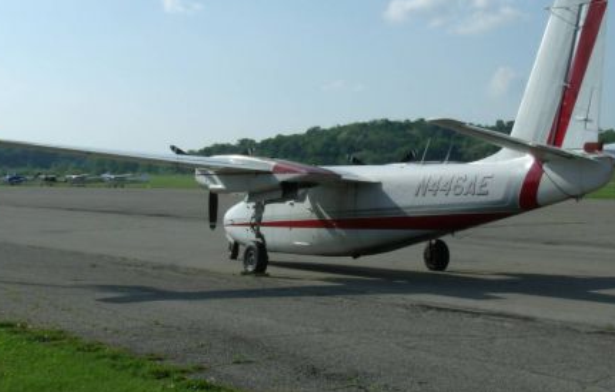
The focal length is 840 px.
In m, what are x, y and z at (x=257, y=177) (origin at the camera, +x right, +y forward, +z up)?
(-1.23, 20.82, 0.46)

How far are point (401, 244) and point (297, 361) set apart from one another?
33.1ft

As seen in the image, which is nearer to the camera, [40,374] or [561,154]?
[40,374]

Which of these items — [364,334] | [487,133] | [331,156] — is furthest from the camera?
[331,156]

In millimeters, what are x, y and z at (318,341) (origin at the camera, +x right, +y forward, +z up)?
(150, 11029, -1895)

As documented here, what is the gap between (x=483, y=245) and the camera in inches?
1085

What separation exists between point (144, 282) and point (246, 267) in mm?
3751

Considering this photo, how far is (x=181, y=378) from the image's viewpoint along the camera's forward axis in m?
8.77

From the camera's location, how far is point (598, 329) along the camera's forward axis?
12.0 meters

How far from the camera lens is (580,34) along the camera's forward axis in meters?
17.0

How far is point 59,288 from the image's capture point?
16281 mm

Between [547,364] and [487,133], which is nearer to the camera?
[547,364]

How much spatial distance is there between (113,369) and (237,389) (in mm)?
1540

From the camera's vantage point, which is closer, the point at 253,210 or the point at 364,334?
the point at 364,334

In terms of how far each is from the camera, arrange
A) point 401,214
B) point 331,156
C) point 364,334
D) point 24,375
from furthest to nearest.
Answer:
point 331,156, point 401,214, point 364,334, point 24,375

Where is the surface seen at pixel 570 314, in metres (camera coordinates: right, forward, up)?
(4.26, 13.62, -1.92)

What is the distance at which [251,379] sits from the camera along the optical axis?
29.2 ft

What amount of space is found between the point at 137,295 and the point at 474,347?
6974mm

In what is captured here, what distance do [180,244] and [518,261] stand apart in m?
11.5

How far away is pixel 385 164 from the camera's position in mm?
20904

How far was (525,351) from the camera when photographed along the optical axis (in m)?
10.4

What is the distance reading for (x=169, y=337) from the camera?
11270mm

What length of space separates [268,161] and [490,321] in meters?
9.09
